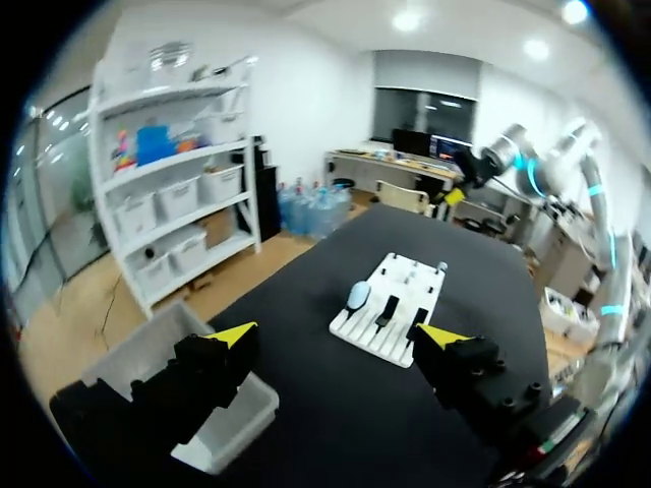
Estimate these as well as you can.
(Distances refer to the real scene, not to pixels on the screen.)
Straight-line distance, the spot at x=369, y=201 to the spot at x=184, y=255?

242cm

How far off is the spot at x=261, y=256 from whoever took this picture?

183cm

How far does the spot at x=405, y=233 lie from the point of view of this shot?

69cm

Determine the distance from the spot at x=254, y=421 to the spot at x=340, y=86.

334cm

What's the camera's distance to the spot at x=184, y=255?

126cm

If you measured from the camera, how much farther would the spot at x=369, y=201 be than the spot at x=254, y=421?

280cm

